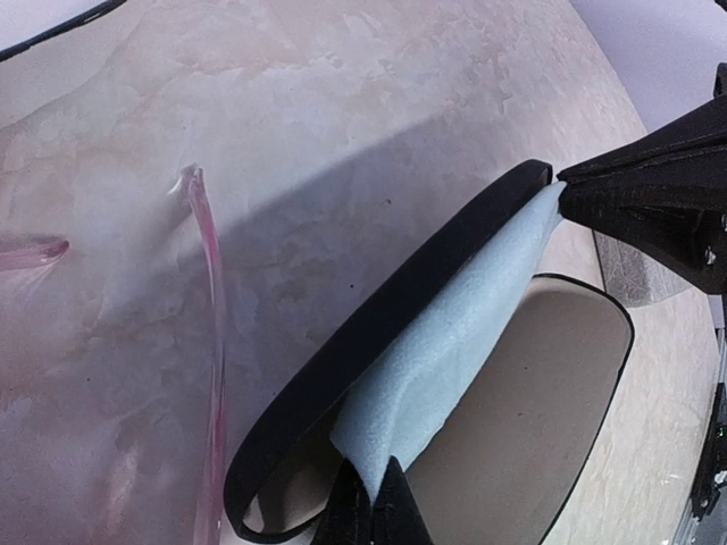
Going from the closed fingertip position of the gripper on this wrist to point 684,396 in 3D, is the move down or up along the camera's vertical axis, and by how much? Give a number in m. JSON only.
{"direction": "down", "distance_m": 0.074}

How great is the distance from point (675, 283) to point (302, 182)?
269 mm

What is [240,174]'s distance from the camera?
0.126m

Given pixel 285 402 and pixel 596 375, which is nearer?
pixel 285 402

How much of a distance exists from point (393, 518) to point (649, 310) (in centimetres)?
30.9

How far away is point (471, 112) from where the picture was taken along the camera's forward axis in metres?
0.197

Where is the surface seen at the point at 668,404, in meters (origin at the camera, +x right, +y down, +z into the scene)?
(0.271, 0.117, 0.273)

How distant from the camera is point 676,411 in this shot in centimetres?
28.4

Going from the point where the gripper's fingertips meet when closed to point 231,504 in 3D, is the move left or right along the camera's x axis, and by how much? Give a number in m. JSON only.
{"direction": "left", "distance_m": 0.027}

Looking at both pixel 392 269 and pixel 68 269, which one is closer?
pixel 68 269

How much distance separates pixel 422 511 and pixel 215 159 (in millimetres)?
131

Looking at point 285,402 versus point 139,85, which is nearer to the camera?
point 285,402

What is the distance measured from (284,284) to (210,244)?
27 millimetres

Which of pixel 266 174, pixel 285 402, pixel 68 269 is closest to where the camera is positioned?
pixel 285 402

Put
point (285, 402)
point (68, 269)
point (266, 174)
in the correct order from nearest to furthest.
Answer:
point (285, 402), point (68, 269), point (266, 174)

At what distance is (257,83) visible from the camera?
13.6 centimetres

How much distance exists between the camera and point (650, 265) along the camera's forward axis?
8.20 inches

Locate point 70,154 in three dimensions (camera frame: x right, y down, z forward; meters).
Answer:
(-0.091, -0.037, 0.097)

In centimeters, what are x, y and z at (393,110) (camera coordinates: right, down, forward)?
(1.3, -7.2, 16.7)

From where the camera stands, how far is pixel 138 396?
9.6 cm

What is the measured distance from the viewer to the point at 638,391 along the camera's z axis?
24.0 cm

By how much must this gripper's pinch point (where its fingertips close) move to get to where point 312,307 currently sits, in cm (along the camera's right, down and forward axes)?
(-1.8, -4.0, 3.5)

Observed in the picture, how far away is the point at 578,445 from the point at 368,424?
3.42 inches

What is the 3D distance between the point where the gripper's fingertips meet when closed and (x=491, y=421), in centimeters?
5.7

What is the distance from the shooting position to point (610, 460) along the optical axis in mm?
206

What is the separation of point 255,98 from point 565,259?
18.3 cm

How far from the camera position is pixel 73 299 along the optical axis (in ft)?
0.302
